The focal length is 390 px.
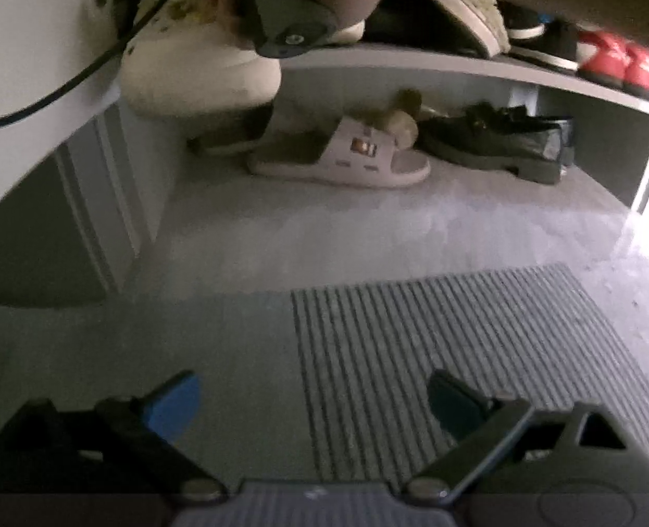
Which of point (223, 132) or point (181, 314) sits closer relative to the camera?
point (181, 314)

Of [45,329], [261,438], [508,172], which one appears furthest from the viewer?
[508,172]

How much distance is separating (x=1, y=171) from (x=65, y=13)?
13.3 centimetres

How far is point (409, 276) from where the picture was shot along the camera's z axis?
377 mm

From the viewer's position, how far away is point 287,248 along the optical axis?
16.60 inches

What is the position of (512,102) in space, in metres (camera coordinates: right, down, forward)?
(0.399, -0.347, 0.708)

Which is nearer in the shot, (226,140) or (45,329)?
(45,329)

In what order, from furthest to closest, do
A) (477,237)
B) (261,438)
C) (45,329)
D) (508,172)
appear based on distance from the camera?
(508,172) > (477,237) > (45,329) > (261,438)

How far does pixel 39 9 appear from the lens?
0.152 metres

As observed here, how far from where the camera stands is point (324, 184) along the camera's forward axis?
546 millimetres

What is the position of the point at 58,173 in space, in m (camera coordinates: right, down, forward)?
(-0.225, -0.081, 0.269)

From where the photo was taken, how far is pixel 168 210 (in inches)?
19.53

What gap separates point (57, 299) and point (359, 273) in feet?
1.038

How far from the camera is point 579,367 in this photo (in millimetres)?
278

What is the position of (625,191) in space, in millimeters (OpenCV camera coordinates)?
(555, -143, 550)

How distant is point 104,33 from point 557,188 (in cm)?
68.0

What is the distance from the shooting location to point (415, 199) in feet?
1.685

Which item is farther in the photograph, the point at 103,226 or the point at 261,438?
the point at 103,226

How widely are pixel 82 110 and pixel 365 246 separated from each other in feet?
1.018

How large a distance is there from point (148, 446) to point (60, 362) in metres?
0.280

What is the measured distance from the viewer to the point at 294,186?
1.768 ft

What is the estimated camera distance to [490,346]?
30.2 centimetres

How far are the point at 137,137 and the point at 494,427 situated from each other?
1.444 ft
